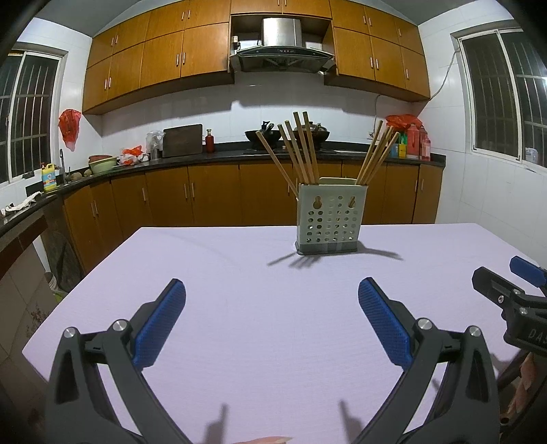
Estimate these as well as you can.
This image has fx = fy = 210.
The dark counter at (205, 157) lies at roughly 1.48 m from the camera.
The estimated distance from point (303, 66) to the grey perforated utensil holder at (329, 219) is 1.90 m.
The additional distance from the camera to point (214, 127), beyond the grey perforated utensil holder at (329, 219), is 1.47 m.
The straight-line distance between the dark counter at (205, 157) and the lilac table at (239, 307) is 1.43 m.
